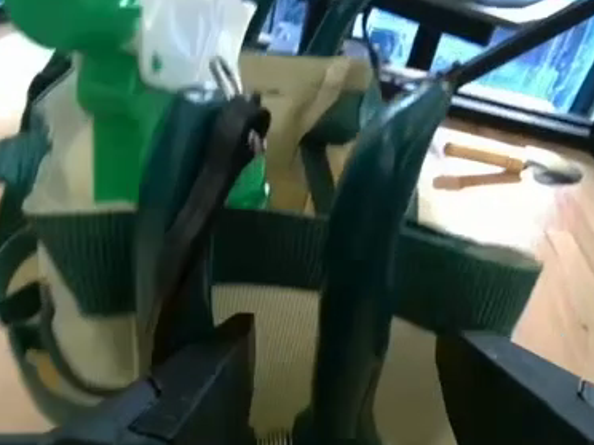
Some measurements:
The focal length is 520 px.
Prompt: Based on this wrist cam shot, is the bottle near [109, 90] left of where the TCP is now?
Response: Yes

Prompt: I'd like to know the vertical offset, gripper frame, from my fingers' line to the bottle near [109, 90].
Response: A correction of 2.0 inches up.

